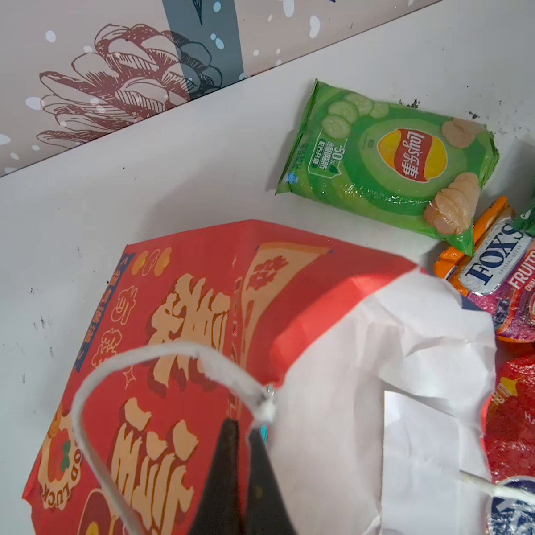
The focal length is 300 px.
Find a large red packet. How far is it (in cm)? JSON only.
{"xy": [240, 292], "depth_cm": 11.8}
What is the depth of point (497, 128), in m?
0.391
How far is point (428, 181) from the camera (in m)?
0.324
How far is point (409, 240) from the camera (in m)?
0.360
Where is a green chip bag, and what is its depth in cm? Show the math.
Location: (398, 164)
Edge pixels: (299, 132), (480, 191)
Size in the image = sqrt((480 - 299)^2 + (191 - 132)^2) = 190 px
Real size: about 20.7 cm
Distance = focal length * real size / size in the image = 300 * 20.7 / 190 = 32.7 cm
